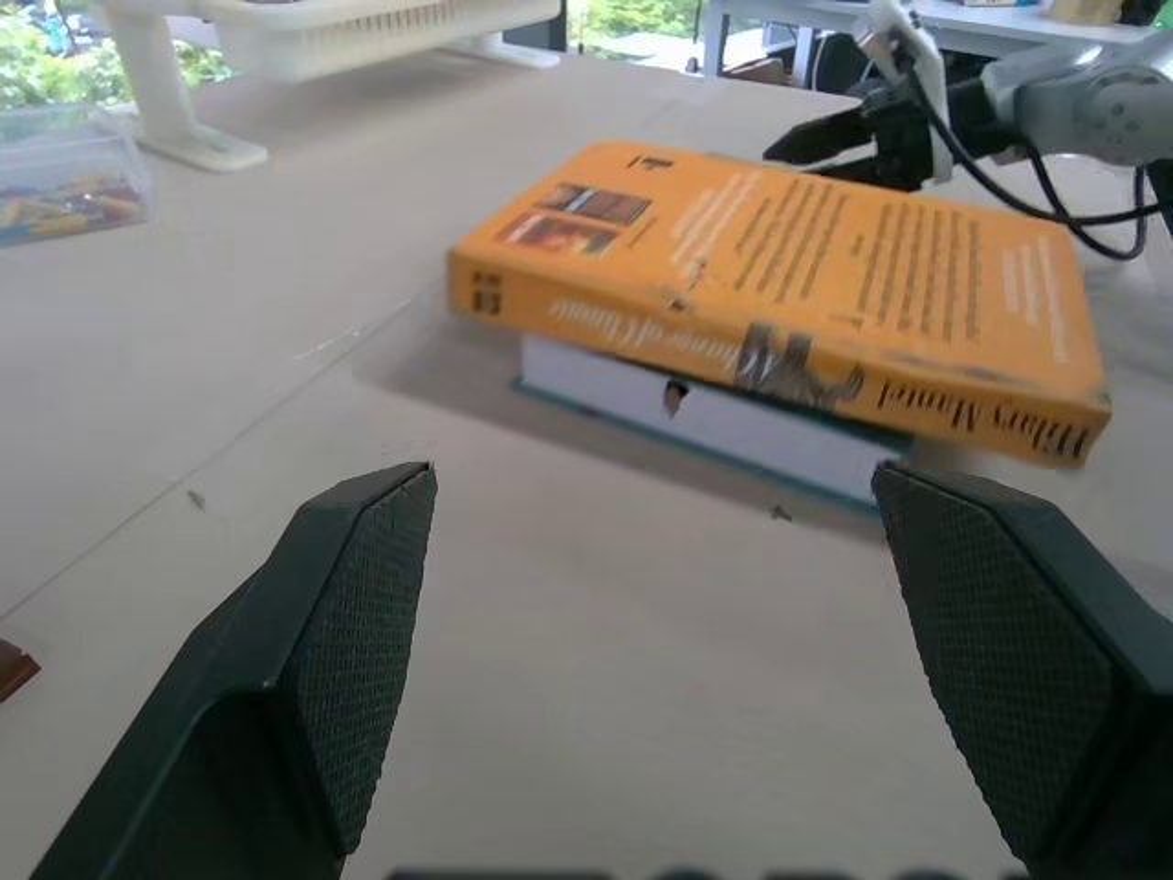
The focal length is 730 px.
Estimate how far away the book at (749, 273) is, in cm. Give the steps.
Actual size ≈ 23.9 cm
Edges: (496, 214), (1096, 354)
Apparent size = √((1096 − 496)² + (354 − 214)²) = 616 px
Distance = focal length × actual size / apparent size = 730 × 23.9 / 616 = 28.3 cm
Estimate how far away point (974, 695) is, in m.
0.077
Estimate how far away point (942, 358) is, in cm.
24.7
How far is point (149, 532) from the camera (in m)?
0.239
